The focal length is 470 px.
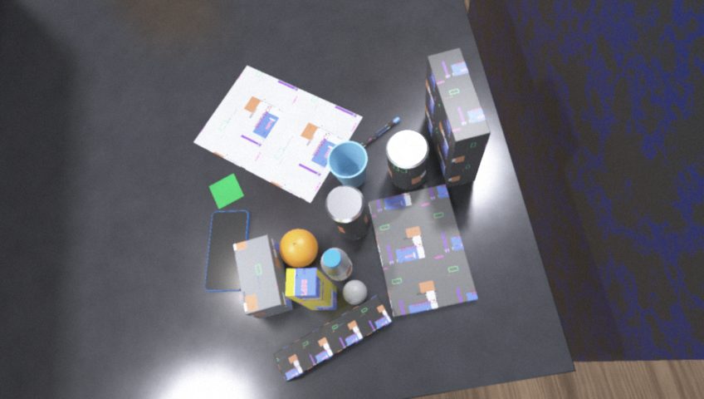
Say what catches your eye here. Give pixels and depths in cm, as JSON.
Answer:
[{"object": "tile", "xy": [226, 191], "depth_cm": 95.9}, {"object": "ball", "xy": [354, 292], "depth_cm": 81.9}, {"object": "phone", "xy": [222, 250], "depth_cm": 91.2}]

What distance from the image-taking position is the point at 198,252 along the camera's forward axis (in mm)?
926

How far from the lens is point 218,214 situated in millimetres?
938

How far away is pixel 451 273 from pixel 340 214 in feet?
0.745

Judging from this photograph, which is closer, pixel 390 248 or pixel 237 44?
pixel 390 248

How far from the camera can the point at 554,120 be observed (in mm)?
1112

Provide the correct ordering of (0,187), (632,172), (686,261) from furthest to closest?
1. (0,187)
2. (632,172)
3. (686,261)

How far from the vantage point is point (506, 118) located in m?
1.498

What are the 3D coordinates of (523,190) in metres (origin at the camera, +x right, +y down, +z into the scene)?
(0.529, -0.027, 1.462)

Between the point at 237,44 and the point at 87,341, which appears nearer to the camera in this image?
the point at 87,341

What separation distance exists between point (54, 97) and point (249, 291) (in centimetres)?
71.0

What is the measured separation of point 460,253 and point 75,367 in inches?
29.18

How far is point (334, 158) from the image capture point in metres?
0.889

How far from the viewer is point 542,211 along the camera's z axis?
1.321 metres

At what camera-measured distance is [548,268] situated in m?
1.366

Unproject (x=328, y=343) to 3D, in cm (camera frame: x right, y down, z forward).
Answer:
(-4.0, 24.4, 80.2)

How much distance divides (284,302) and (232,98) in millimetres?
477

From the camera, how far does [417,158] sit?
2.669 ft
